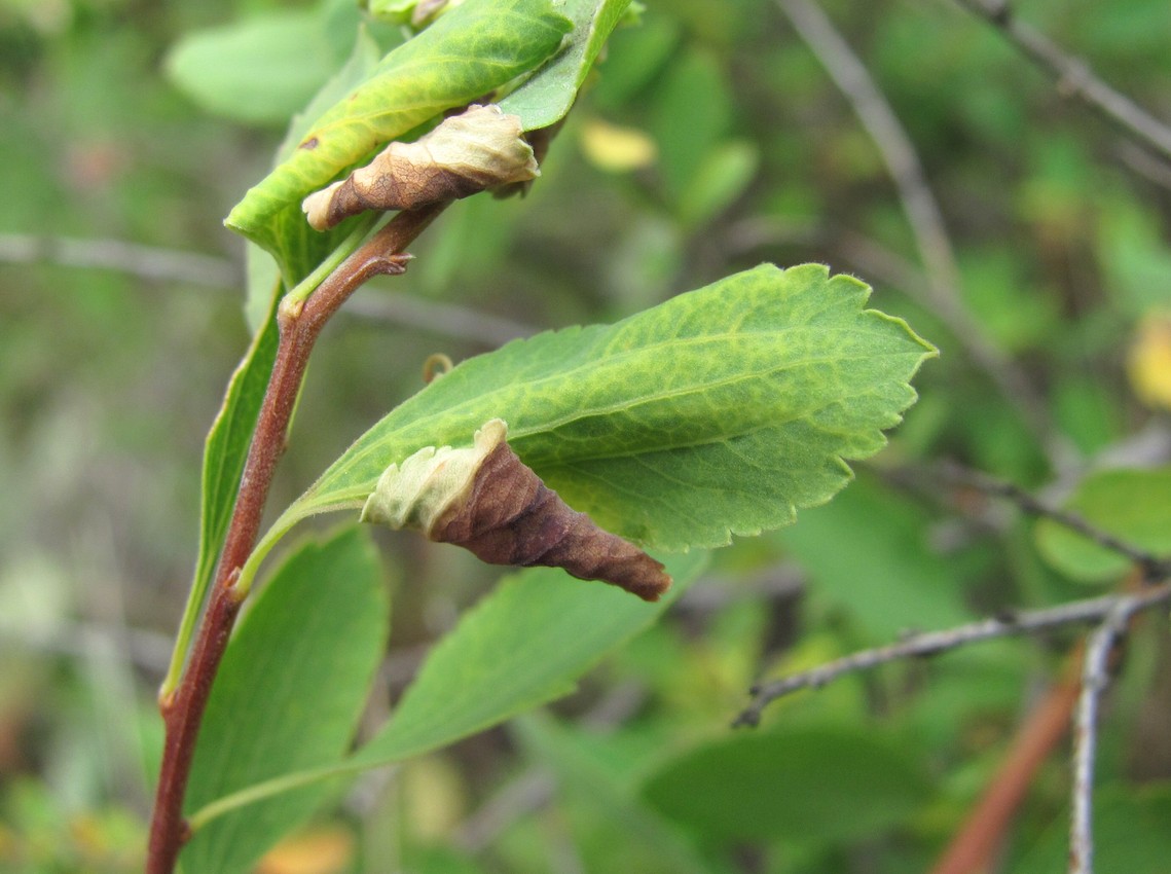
Operator: Determine whether the dark brown curled tissue at (508, 515) is positioned at a distance of less than 2 centimetres from the camera.
Robot: No.
Operator: Between the surface at (303, 725) and the out of focus leaf at (791, 787), what's closest to the camera?
Robot: The surface at (303, 725).
Operator: What's the camera depth reading for the green leaf at (673, 410)? In cm, please.
Robot: About 6.4 centimetres.
Operator: Which of the surface at (660, 124) and the surface at (667, 402) is at the front, depth-wise?
Robot: The surface at (667, 402).
Operator: Compute the depth of the leaf petiole at (331, 262) in camera coordinates. In cm, please.
Robot: About 6.7 centimetres.
Operator: If I'm looking through this camera, how far away is the surface at (648, 340)? In cm, please.
Robot: About 6.4 centimetres.
Operator: Please determine how far apart the surface at (660, 124) and the dark brown curled tissue at (508, 515) are. In cm, please.
Robot: About 8.6 centimetres.
